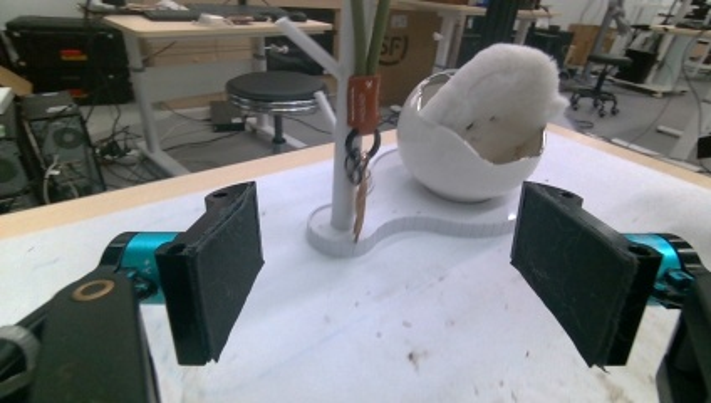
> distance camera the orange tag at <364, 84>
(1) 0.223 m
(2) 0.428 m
1
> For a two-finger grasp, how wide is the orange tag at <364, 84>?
0.019 m.
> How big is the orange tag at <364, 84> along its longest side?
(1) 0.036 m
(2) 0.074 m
1
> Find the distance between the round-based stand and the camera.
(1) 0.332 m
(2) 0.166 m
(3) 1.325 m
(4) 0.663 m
1
